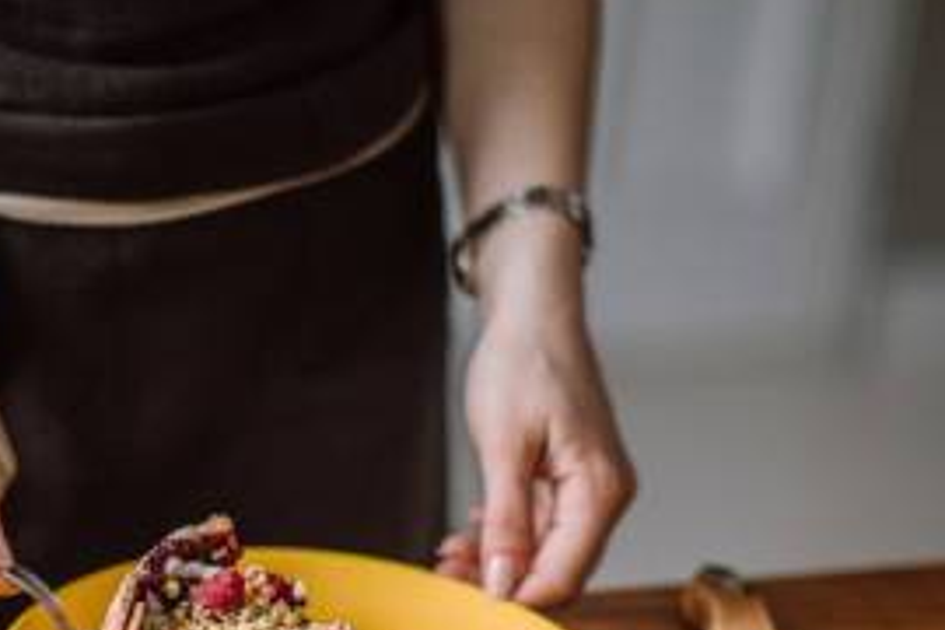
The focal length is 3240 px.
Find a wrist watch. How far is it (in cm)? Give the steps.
Pixel: (512, 208)
Edge pixels: (446, 253), (586, 201)
Apparent span = sqrt((586 - 446)^2 + (253 - 201)^2) = 149 px
Real span ≈ 6.1 cm
Distance = focal length * real span / apparent span = 3240 * 6.1 / 149 = 132.6 cm
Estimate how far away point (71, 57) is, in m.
1.280
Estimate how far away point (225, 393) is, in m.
1.383
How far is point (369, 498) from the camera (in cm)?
143.8
